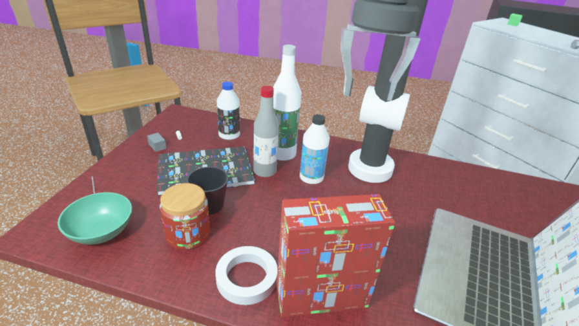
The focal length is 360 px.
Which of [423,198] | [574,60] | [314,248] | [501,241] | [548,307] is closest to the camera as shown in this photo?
[314,248]

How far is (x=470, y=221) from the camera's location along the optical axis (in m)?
0.832

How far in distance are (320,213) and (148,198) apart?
487 mm

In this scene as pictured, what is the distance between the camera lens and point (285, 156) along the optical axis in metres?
0.997

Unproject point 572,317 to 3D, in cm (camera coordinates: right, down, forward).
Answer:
(44.0, 23.9, 56.6)

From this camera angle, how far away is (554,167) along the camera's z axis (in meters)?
1.538

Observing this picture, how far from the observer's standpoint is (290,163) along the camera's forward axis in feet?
3.256

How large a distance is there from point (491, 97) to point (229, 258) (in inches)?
59.68

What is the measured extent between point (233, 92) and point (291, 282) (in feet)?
2.002

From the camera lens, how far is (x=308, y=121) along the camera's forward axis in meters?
2.491

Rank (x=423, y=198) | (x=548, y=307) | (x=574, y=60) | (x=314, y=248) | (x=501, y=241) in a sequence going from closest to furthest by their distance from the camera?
(x=314, y=248), (x=548, y=307), (x=501, y=241), (x=423, y=198), (x=574, y=60)

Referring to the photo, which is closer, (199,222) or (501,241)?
(199,222)

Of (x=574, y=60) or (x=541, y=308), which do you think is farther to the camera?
(x=574, y=60)

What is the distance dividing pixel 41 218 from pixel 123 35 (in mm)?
1393

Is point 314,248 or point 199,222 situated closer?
point 314,248

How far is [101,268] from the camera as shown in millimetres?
681

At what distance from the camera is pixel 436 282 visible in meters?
0.687

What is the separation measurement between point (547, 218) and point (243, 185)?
28.93 inches

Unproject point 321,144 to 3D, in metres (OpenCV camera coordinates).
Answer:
(0.076, -0.043, 0.862)

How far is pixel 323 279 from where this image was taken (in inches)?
22.77

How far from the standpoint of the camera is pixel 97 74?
1.787m

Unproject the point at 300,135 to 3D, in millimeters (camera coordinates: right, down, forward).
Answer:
(35, -84, 1118)

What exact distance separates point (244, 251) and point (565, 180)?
1.496 meters
